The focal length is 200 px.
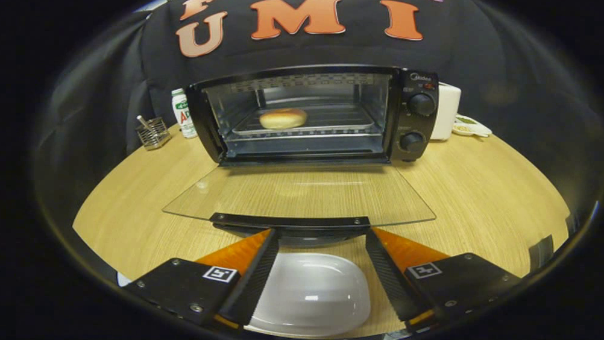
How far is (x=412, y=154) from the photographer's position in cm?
26.2

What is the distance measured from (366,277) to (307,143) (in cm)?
23.1

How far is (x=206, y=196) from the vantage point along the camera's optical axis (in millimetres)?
287

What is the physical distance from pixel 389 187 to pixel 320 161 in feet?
0.361

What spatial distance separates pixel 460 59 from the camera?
0.523 metres

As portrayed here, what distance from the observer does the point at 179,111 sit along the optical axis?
54.2 cm

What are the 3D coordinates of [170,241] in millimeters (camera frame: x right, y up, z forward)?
(-185, -114, 211)

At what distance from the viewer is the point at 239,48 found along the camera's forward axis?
653 millimetres

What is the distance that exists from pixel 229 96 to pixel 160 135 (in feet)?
1.438

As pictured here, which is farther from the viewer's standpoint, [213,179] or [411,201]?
[213,179]

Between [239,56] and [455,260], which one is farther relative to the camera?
[239,56]

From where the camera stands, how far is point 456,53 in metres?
0.511

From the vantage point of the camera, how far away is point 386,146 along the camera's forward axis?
268 millimetres

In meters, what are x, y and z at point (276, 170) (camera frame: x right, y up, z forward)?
(-0.043, -0.001, 0.325)

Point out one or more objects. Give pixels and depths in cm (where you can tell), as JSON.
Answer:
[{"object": "door handle", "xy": [291, 223]}, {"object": "wood-grain worktop", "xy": [483, 199], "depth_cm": 19.4}]

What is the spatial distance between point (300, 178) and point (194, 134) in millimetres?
473

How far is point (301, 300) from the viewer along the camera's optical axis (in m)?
0.136

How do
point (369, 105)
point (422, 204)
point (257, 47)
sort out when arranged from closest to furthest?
point (422, 204)
point (369, 105)
point (257, 47)
